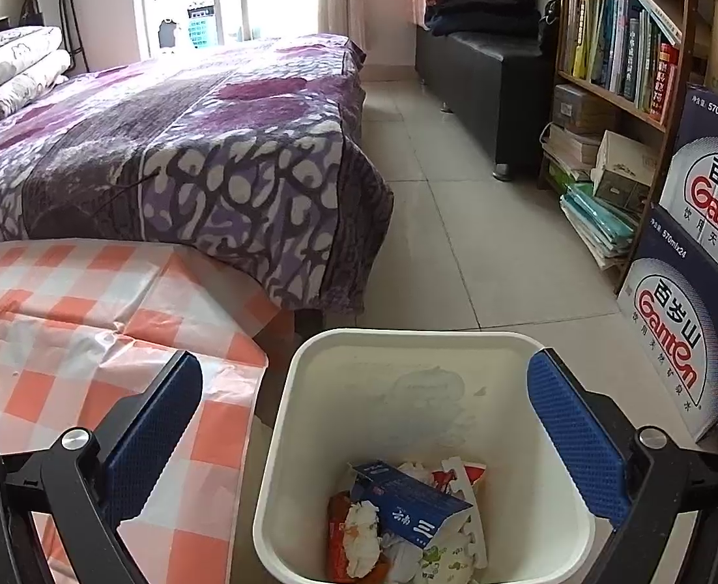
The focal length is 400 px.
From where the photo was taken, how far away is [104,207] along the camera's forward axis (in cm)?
49.0

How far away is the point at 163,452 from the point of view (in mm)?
79

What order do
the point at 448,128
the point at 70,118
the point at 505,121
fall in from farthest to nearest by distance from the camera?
the point at 448,128 > the point at 505,121 > the point at 70,118

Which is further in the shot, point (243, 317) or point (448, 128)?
point (448, 128)

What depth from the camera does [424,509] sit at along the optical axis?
1.264 feet

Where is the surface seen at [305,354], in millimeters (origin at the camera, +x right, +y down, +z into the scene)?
(-45, 54, 340)

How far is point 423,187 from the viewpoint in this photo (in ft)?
3.69

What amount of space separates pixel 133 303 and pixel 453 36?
146.7cm

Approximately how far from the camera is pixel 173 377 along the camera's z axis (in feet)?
0.29

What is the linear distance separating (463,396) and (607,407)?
1.096 ft

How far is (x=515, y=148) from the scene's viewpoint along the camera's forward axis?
104.2cm

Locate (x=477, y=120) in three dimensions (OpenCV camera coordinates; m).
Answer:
(0.387, -0.550, 1.178)

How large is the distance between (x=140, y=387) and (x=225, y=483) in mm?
121

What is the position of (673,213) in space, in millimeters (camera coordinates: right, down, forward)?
(545, -118, 530)

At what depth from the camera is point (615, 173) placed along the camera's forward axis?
652mm

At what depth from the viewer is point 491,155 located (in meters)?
1.10

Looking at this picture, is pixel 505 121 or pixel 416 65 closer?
pixel 505 121

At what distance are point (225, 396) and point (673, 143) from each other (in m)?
0.76

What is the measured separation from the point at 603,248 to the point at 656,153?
270 mm

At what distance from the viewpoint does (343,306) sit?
0.55m

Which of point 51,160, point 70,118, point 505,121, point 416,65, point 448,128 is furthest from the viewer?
point 416,65

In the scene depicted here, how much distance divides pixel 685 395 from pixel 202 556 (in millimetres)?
708

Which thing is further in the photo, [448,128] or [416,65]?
[416,65]
